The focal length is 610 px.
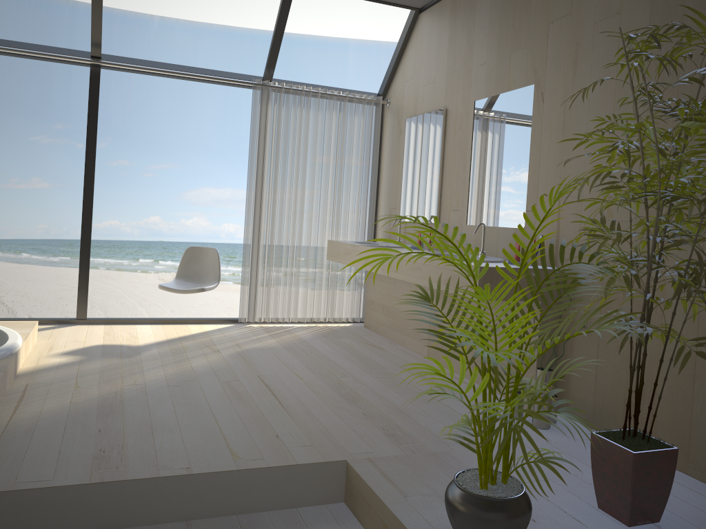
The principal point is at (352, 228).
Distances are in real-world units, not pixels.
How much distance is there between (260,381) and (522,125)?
2.19 meters

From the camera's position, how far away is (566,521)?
6.80 feet

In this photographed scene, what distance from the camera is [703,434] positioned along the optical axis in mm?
2486

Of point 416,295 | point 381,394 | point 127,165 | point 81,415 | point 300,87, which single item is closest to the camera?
point 416,295

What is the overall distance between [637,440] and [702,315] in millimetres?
710

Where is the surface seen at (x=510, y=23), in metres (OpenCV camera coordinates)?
(1.00, -1.31, 3.89)

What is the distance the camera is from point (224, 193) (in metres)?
15.2

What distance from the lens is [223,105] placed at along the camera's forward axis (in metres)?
15.1

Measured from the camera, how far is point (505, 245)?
3.82m

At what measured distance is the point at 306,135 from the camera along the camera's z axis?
17.5 ft

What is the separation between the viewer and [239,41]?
1518cm

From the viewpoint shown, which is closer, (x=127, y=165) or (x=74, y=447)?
(x=74, y=447)

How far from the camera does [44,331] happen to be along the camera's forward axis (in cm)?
449

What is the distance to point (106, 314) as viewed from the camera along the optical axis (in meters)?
14.5

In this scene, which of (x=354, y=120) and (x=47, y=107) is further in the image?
(x=47, y=107)

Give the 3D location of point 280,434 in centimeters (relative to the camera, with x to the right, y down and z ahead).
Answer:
(-32, 92, 271)

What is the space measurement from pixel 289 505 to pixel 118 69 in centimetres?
381

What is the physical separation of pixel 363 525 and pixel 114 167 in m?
13.7

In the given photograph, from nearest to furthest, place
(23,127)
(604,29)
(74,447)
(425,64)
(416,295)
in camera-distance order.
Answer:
(416,295), (74,447), (604,29), (425,64), (23,127)

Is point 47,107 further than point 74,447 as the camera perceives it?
Yes

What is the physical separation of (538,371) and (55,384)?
98.6 inches

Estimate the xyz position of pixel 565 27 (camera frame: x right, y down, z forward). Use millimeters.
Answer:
(1182, -1120, 3403)

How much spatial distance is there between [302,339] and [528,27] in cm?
279
